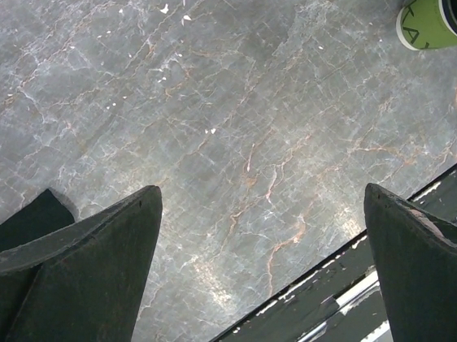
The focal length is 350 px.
[INFO] side offset the cups at pixel x=433, y=20 (mm; count right as positive): +178
[INFO] the cups at pixel x=433, y=20 z distance from camera (mm): 364
